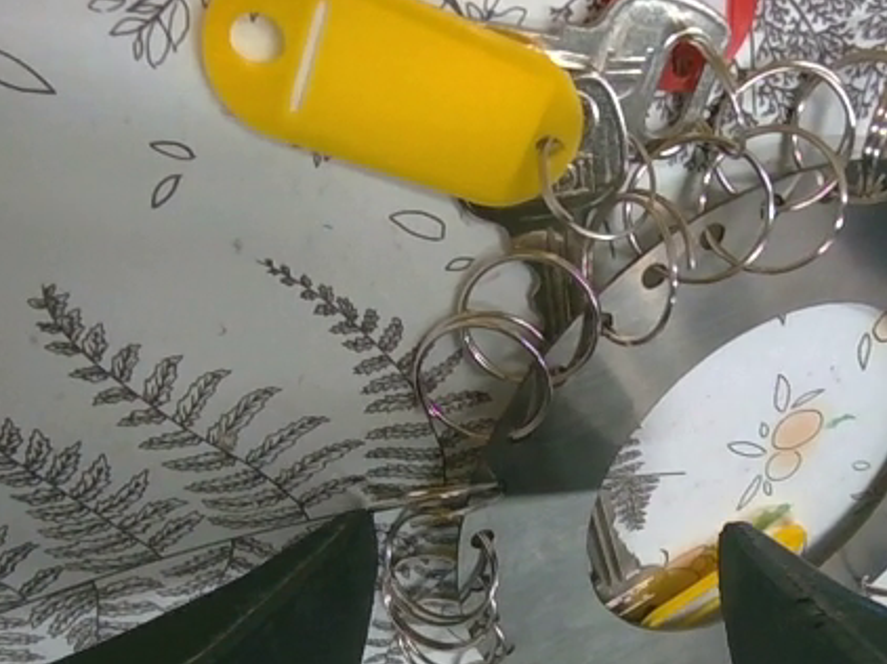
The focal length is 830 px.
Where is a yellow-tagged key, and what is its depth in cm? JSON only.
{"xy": [379, 80], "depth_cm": 10.1}
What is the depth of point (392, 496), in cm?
15.0
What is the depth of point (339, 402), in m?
0.134
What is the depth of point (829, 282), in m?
0.156
